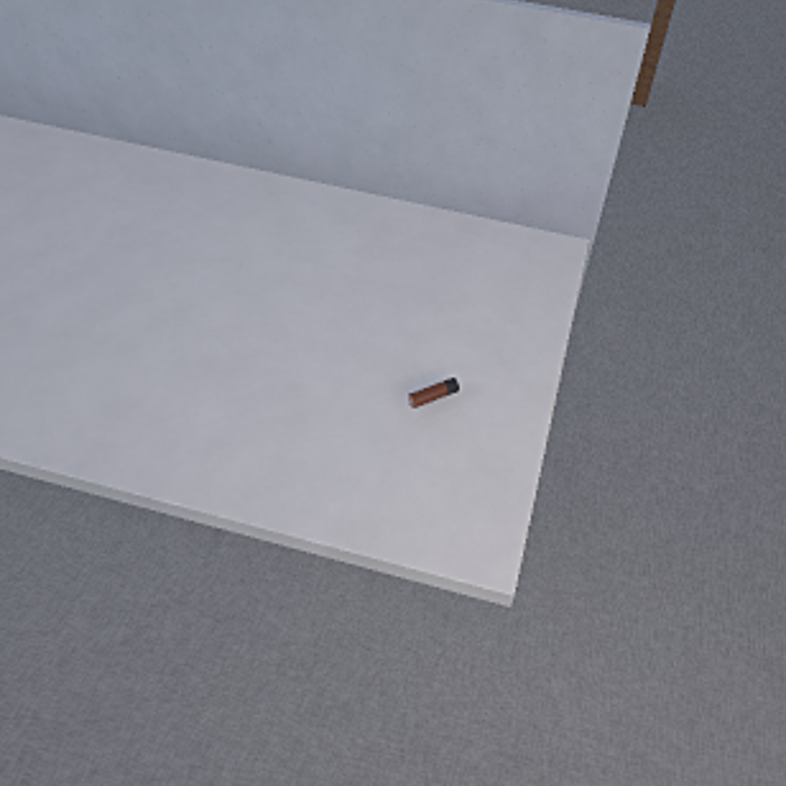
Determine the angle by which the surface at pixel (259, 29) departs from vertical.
0 degrees
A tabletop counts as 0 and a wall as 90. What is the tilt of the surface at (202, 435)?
0 degrees
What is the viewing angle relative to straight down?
42 degrees
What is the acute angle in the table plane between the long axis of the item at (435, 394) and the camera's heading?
60 degrees
